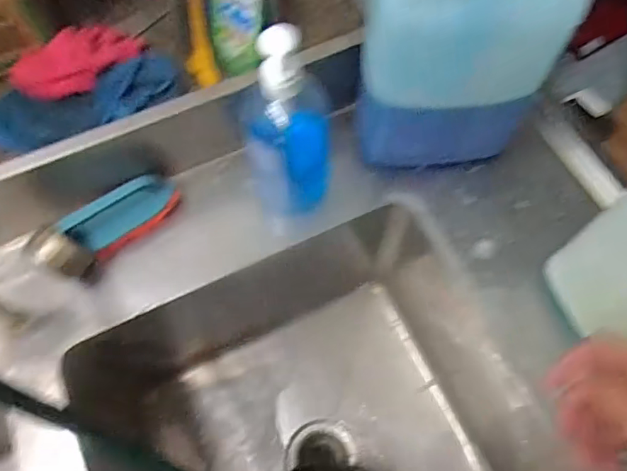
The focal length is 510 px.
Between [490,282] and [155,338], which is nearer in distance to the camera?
[490,282]

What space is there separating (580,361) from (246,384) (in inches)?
23.51

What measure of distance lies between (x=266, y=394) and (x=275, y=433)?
2.43 inches

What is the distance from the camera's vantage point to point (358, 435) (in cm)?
82.9

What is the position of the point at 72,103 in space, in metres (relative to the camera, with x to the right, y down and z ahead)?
(-0.311, -0.170, 0.662)

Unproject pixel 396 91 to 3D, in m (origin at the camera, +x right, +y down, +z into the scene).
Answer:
(0.086, -0.149, 0.532)

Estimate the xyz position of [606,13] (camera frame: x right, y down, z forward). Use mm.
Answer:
(1097, -832, 1919)

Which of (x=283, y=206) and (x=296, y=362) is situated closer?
(x=283, y=206)

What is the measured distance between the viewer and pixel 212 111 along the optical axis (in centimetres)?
62.1

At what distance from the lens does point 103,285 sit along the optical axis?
60.4 centimetres

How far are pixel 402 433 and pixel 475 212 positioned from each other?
0.389 m

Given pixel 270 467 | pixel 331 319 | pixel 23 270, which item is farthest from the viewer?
pixel 331 319

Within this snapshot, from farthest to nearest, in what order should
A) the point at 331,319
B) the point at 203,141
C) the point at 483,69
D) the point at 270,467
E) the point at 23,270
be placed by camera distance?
the point at 331,319
the point at 270,467
the point at 203,141
the point at 23,270
the point at 483,69

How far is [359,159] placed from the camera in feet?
2.186

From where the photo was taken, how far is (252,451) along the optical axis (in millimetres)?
802

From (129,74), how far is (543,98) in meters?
0.559

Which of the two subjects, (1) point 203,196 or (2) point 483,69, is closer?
(2) point 483,69

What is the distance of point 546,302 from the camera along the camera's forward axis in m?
0.582

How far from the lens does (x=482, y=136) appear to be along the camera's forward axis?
0.623m

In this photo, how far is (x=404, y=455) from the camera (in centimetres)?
81.5

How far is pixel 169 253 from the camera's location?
25.36 inches

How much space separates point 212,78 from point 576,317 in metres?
0.540

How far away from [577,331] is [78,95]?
0.668 metres
